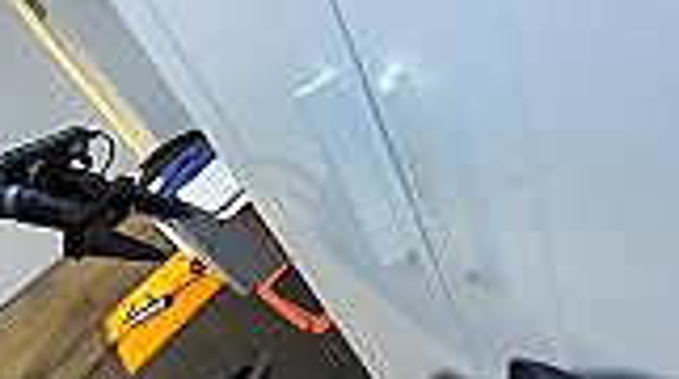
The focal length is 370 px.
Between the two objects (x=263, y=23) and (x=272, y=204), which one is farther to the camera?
(x=272, y=204)

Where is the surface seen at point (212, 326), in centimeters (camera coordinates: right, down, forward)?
(-58.0, 62.8, 165.3)

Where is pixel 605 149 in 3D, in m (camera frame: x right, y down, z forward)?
(0.129, -0.019, 0.182)

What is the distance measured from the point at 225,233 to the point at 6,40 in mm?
1508

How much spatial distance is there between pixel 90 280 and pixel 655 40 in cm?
298.2

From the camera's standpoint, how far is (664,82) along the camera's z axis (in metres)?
0.15

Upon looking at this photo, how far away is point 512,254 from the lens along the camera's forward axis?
11.05 inches

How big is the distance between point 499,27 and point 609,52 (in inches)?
1.91

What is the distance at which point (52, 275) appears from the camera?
272.4 cm

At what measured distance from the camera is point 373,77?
268mm

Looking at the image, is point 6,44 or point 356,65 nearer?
point 356,65

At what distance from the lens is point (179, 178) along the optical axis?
4.762 ft

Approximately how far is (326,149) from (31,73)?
7.502ft

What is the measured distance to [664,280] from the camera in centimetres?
20.2

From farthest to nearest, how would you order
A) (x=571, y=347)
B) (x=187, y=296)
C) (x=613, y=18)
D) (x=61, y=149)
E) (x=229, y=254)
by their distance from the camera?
(x=187, y=296) > (x=229, y=254) > (x=61, y=149) > (x=571, y=347) > (x=613, y=18)

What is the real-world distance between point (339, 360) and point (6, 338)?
2422 millimetres

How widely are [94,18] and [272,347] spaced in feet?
4.97

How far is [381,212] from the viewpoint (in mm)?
349

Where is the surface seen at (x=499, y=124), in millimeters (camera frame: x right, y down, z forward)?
(93, -38, 218)

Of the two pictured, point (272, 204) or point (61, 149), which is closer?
point (61, 149)

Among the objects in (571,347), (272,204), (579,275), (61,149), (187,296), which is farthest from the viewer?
(187,296)

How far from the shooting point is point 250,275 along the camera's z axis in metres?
1.66

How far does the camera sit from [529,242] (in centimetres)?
25.9
